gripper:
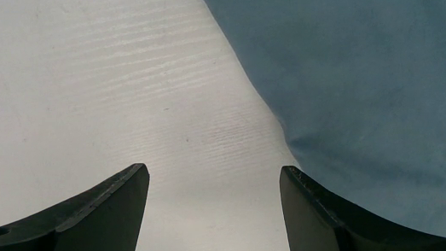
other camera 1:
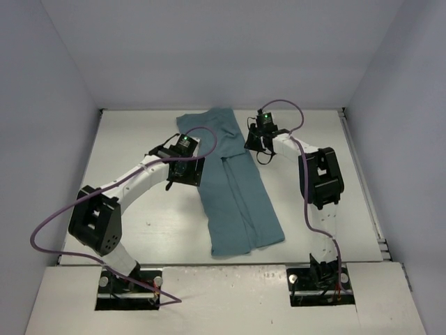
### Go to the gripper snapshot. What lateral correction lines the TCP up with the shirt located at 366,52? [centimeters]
9.3 centimeters to the right

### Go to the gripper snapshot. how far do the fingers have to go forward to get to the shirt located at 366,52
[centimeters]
approx. 9.1 centimeters

